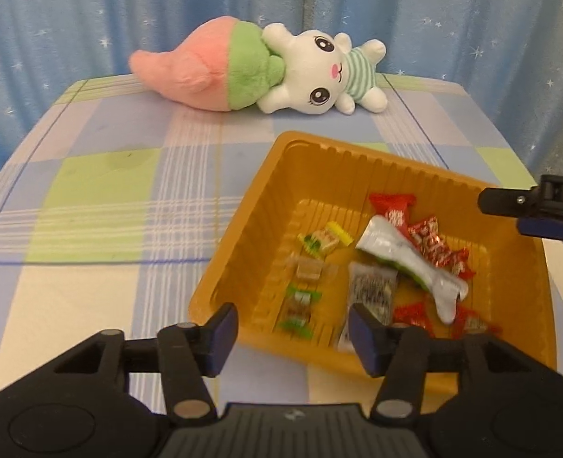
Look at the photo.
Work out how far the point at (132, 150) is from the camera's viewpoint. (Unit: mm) 423
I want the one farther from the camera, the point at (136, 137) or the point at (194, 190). point at (136, 137)
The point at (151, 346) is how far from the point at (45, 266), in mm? 301
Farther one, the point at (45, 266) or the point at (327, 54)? point at (327, 54)
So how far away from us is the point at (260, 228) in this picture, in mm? 290
